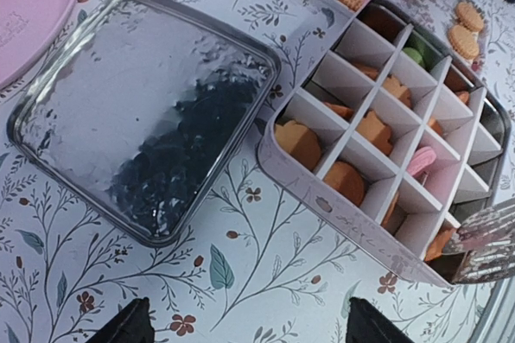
If a marble started at the pink plate at pixel (25, 0) and rolled straight toward the right edge of the photo, would it cross the photo's centre line?

yes

Is the gripper's horizontal pixel coordinate larger or smaller than the lid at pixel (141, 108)'s, when x is measured from the left edge of the camera image?

larger

Is a rightward move in the image the correct choice for getting from the pink cookie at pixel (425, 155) to the lid?

no

